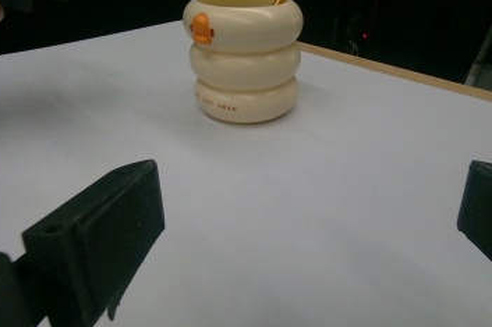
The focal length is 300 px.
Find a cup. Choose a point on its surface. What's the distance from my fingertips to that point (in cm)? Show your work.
Where the fingertips would meet: pixel (309, 180), depth ~ 11.2 cm
Cup: pixel (243, 29), depth ~ 22.6 cm
Ahead = object depth - fingertip depth = 22.6 - 11.2 = 11.4 cm
Right of the fingertips ~ -4.0 cm
Down from the fingertips ~ -10.6 cm
Total distance = sqrt(ahead**2 + right**2 + down**2) = sqrt(11.4**2 + (-4.0)**2 + (-10.6)**2) = 16.1 cm
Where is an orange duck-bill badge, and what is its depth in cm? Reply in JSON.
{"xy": [200, 28], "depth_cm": 22.9}
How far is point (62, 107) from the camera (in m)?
0.298
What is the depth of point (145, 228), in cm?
8.0
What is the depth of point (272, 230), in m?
0.185
